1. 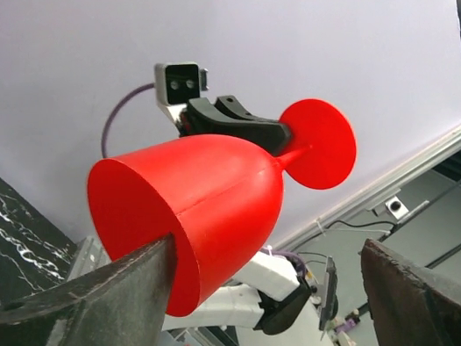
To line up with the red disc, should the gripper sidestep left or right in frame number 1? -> right
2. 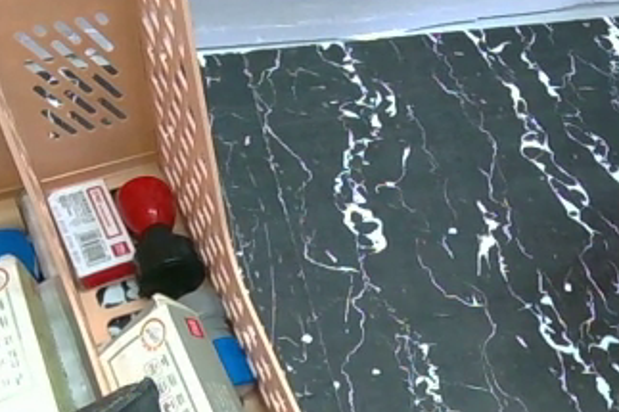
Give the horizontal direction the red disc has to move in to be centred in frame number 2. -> right
